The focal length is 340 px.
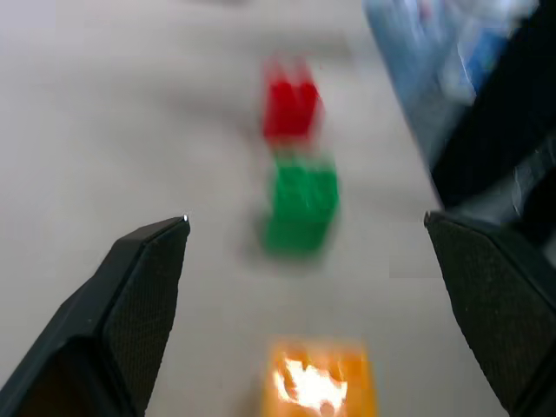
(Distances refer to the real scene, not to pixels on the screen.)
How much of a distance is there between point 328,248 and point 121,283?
0.122 metres

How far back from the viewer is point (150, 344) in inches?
2.80

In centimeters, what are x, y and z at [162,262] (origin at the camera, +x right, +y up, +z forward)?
(-2.7, -1.3, 7.9)

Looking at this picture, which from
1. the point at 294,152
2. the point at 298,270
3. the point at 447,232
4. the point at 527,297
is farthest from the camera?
the point at 294,152

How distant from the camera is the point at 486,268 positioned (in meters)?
0.074

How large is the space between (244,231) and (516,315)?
0.410 ft

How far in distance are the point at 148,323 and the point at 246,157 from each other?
0.493ft

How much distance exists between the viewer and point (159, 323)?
0.249ft

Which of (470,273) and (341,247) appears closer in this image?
(470,273)

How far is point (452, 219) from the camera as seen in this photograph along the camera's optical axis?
3.52 inches

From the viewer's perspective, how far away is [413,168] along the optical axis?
0.747 feet

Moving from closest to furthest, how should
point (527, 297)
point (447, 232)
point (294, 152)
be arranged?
point (527, 297)
point (447, 232)
point (294, 152)

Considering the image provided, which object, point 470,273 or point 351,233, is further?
point 351,233

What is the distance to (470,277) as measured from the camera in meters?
0.080

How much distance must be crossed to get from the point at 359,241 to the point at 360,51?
0.811 feet

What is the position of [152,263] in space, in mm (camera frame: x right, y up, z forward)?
(-27, -12, 73)

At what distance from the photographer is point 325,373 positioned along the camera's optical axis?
0.341 ft

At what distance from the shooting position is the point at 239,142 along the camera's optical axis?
0.218 m

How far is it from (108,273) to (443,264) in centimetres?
8.4

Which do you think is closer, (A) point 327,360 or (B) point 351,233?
(A) point 327,360

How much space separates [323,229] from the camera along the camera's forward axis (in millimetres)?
153

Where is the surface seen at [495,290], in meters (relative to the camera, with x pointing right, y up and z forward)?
(0.045, -0.017, 0.071)
